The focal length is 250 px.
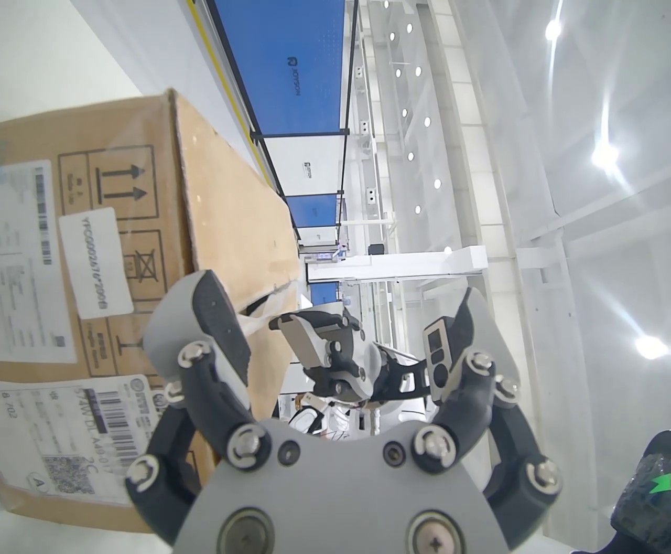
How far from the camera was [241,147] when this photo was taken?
2.50 metres

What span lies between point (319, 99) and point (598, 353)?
5.38 m

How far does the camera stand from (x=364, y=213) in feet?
22.49

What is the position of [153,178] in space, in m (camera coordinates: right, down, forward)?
(-0.085, -0.044, 0.108)

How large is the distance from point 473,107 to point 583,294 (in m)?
4.54

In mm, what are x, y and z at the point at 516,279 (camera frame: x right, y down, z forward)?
(3611, 64, 5160)

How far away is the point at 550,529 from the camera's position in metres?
4.17

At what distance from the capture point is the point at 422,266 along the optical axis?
18.853ft

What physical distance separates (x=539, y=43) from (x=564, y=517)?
858.2 cm

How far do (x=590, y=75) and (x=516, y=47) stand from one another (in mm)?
1874

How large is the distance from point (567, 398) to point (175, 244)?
6129 millimetres

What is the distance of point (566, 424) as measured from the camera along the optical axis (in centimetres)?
414.5

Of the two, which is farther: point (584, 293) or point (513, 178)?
point (513, 178)

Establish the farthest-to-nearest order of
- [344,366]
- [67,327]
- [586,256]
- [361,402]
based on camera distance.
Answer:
[586,256], [361,402], [344,366], [67,327]

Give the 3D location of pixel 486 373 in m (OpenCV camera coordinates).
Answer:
(0.046, 0.031, 0.079)

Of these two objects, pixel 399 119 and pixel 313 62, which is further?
pixel 399 119

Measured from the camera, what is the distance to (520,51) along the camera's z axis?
436.8 centimetres

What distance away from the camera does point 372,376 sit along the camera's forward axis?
241 mm

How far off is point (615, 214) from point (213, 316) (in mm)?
5307

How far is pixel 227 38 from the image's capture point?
5.987 ft

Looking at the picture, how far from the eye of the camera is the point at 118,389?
4.41 inches

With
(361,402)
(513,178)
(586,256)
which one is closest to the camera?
(361,402)

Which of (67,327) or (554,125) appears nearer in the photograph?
(67,327)
